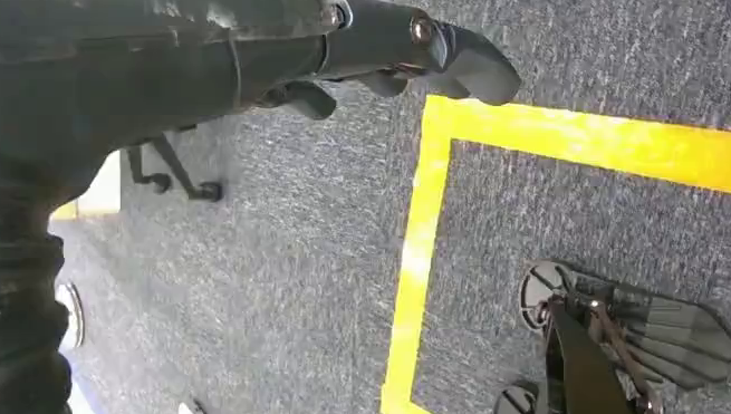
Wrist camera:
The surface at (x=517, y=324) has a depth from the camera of 58.2 cm.
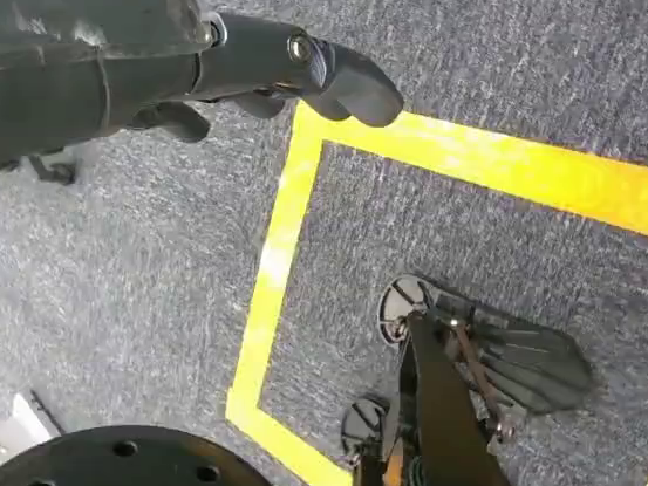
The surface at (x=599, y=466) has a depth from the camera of 50.2 cm.
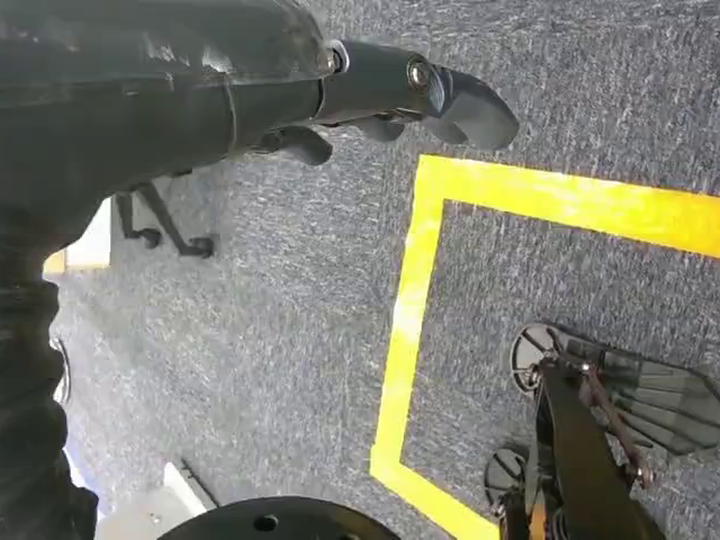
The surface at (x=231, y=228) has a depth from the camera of 95.5 cm.
